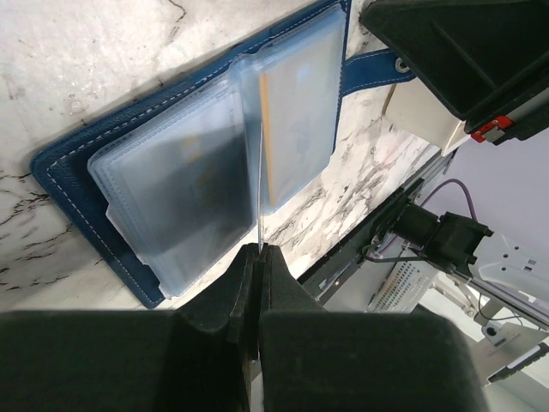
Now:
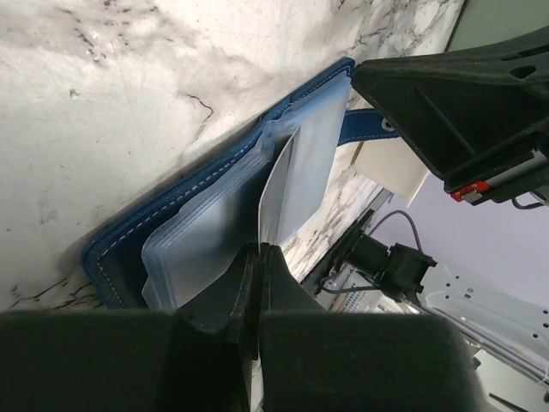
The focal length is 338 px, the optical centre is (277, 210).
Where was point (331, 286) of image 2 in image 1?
[376, 255]
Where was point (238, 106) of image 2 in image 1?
[217, 11]
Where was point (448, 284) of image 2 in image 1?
[505, 255]
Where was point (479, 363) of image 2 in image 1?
[547, 349]
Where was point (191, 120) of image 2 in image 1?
[161, 18]
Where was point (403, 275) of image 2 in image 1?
[454, 244]
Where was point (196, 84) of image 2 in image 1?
out of view
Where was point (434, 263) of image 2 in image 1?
[490, 233]
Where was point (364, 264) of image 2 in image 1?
[412, 234]
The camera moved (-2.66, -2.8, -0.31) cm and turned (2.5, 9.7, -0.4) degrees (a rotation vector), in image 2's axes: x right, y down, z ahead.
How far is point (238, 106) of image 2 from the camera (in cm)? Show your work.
In image 1: (217, 11)
Lens distortion: small
Corrected for the turn = (217, 11) rotated by (-2.5, -9.7, 0.4) degrees = (159, 21)
Disparity in y = 21 - 106 = -85 px
Pixels from centre = 21 - 210 = -189 px
Depth = (focal length * move down - pixels from centre * move ahead) / disparity = (338 * (-2.8) - (-189) * (-0.31)) / (-85) = (-946.4 - 58.59) / (-85) = -1004.99 / (-85) = 11.8 cm
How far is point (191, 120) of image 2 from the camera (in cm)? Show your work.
In image 1: (161, 18)
Lens distortion: small
Corrected for the turn = (161, 18) rotated by (-2.5, -9.7, 0.4) degrees = (98, 22)
Disparity in y = 22 - 120 = -98 px
Pixels from centre = 22 - 210 = -188 px
Depth = (focal length * move down - pixels from centre * move ahead) / disparity = (338 * (-2.8) - (-188) * (-0.31)) / (-98) = (-946.4 - 58.28) / (-98) = -1004.68 / (-98) = 10.3 cm
